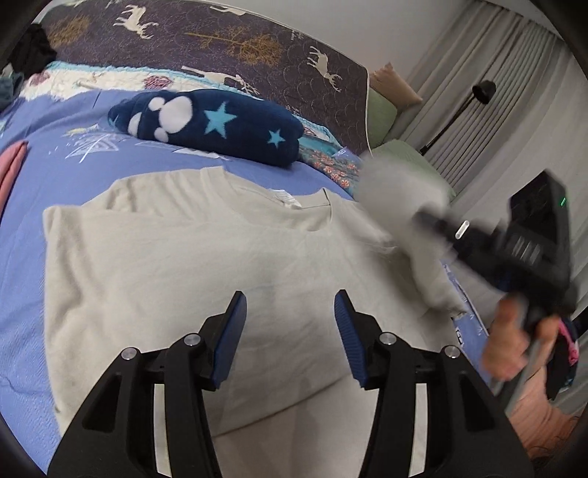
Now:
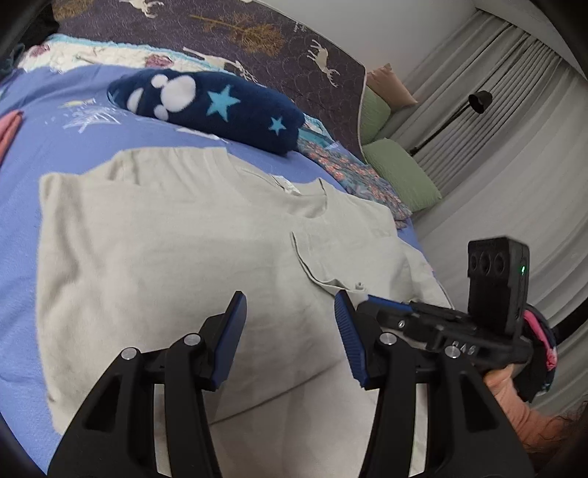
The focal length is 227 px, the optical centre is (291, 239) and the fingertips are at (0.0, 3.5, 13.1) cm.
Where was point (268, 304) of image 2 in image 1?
[268, 323]
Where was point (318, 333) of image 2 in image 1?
[323, 346]
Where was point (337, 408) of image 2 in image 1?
[348, 418]
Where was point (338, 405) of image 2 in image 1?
[350, 415]
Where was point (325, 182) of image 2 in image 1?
[330, 191]
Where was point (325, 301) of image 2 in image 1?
[329, 313]
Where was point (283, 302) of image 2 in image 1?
[285, 319]
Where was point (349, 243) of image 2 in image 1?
[355, 254]
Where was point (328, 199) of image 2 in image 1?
[332, 209]
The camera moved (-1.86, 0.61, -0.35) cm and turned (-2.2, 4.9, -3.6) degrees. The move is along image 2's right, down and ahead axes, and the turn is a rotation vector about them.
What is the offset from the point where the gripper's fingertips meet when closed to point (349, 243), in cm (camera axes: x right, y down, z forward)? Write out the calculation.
Match in image 1: (355, 254)
Lens distortion: small
Without the rotation = (355, 254) rotated by (2.2, -4.9, 3.6) degrees = (334, 248)
Shift in x = 334 − 349 = -15 px
Pixels from centre = 334 − 291 = 43 px
Depth = (focal length × move right − pixels from centre × move ahead) / shift = (227 × (-1.86) − 43 × (-0.35)) / (-15) = (-422.22 − (-15.05)) / (-15) = -407.17 / (-15) = 27.1 cm
Right of the camera ≈ 7.1 cm
Down from the camera ≈ 0.6 cm
From the fingertips = (right, down, depth) − fingertips = (7.1, 0.6, 27.1) − (0.0, 3.5, 13.1) = (7.1, -2.9, 14.0) cm
Between the fingers? no
